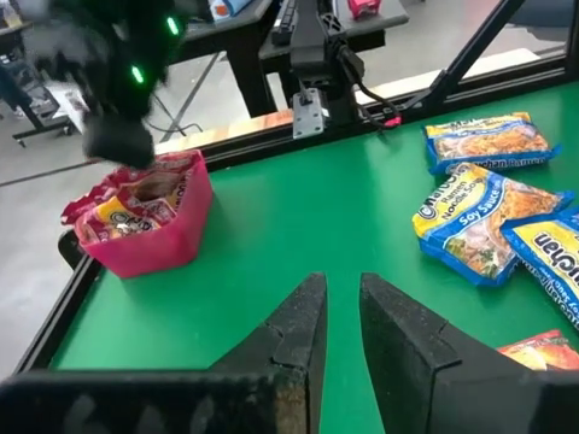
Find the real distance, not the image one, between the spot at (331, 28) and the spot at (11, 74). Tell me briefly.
454.1 centimetres or so.
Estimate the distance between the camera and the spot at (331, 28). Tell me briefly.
53.3 centimetres, roughly.
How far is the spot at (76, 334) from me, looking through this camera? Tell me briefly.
Maybe 44.8 centimetres.
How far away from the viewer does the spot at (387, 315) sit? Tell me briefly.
Depth: 7.7 centimetres.
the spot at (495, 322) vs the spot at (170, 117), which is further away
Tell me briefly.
The more distant is the spot at (170, 117).
